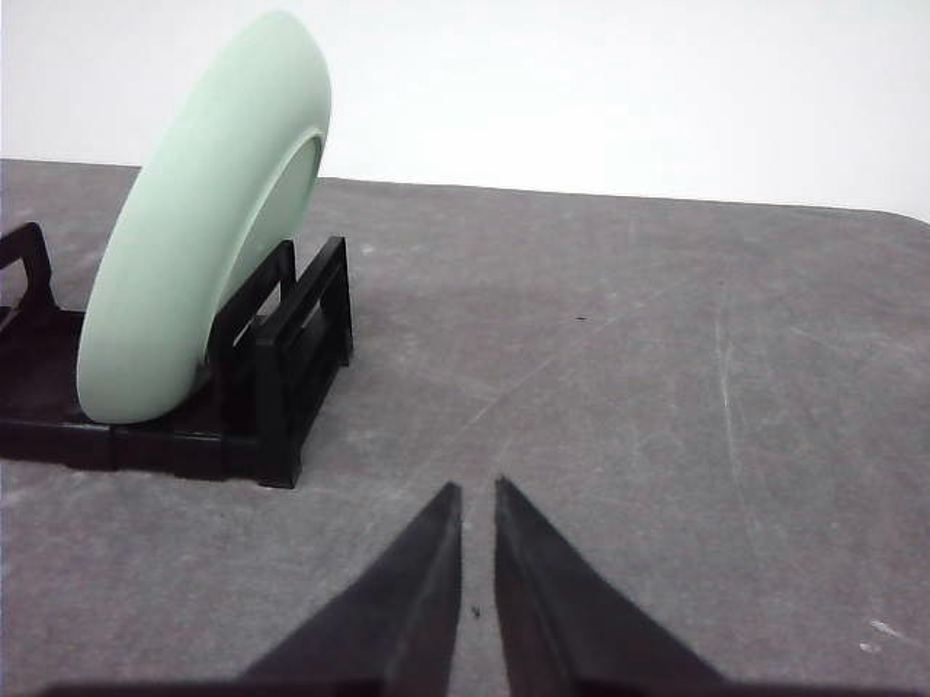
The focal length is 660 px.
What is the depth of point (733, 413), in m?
0.371
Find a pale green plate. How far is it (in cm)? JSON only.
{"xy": [221, 192], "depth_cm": 23.0}
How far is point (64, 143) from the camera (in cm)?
71.8
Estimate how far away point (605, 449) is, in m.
0.339
